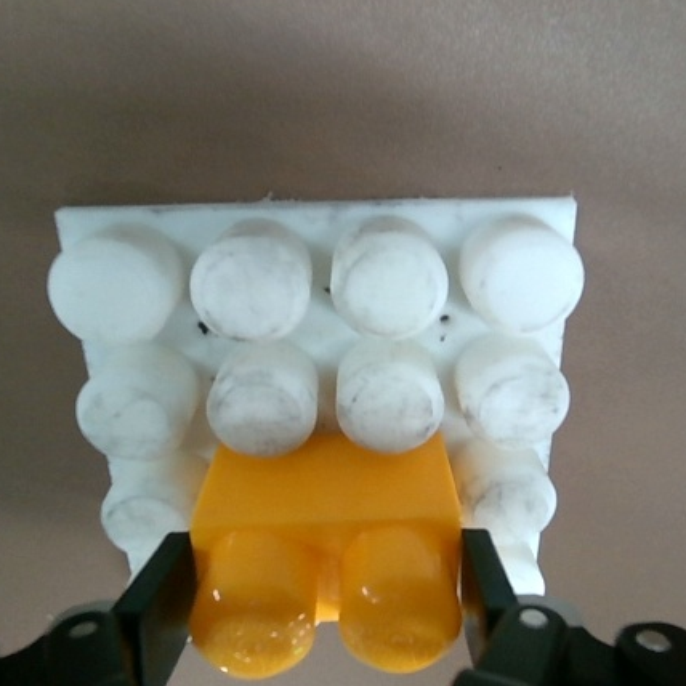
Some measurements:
> you're the gripper. is the yellow block less than 2 inches from your fingertips? Return JSON.
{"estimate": true}
